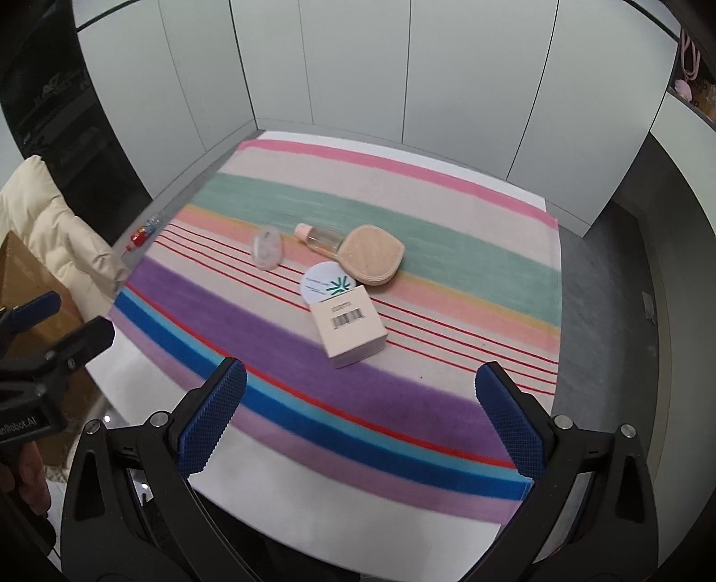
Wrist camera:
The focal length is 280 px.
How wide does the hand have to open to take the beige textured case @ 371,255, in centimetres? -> I'd put it at 6.4 centimetres.
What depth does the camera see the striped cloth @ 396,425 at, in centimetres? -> Close to 22.1 centimetres.
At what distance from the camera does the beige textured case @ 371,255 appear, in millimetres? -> It's roughly 276 millimetres from the lens.
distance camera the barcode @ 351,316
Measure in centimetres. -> I'd say 22.8 centimetres.
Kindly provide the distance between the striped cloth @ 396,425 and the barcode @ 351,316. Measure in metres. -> roughly 0.107 metres
